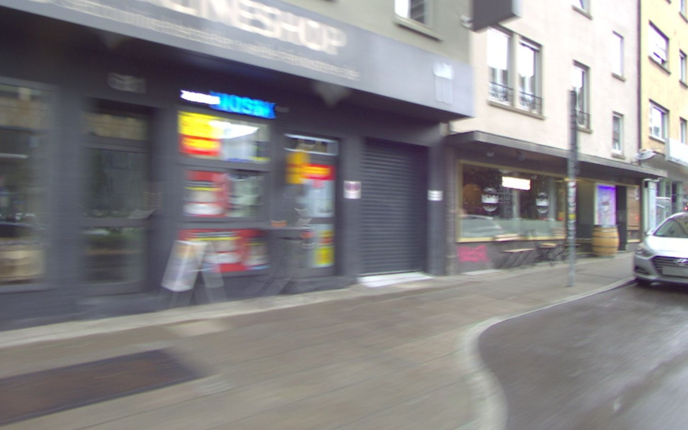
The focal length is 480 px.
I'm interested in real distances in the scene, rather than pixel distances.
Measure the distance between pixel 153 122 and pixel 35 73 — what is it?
1.57 m

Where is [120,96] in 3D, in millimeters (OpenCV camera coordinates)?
(-2895, -1476, 6030)

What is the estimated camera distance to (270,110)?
7.59m

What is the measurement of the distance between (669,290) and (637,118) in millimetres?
10441

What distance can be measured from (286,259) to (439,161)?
14.4 ft

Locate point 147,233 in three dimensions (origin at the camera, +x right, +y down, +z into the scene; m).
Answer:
(-2.81, 0.26, 6.72)

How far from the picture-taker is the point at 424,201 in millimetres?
10241

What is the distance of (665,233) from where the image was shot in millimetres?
10242

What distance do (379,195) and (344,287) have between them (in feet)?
7.03

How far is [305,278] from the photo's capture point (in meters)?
7.87

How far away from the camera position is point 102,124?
29.3ft

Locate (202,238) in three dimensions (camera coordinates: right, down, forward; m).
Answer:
(-2.04, 0.33, 6.78)

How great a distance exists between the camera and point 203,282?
6.69 meters

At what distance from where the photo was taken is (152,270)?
6.61m

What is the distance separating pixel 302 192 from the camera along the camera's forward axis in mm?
9480

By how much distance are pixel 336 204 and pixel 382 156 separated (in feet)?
5.21

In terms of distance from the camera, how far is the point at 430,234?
33.3 feet

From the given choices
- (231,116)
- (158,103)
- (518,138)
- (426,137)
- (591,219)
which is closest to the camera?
(158,103)

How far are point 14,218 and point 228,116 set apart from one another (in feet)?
10.8

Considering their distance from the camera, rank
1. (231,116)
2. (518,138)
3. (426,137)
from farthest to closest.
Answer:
(518,138) → (426,137) → (231,116)

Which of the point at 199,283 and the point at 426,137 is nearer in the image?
the point at 199,283

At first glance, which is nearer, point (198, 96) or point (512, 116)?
point (198, 96)

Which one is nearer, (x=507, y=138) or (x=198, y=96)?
(x=198, y=96)
